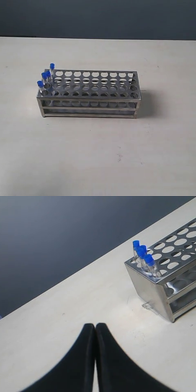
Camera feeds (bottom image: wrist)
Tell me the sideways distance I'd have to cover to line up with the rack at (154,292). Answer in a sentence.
The lateral move that lines the hand up with the rack at (154,292) is 10.2 cm right.
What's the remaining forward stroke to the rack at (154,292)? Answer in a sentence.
The along-axis distance from the fingertips to the rack at (154,292) works out to 21.0 cm.
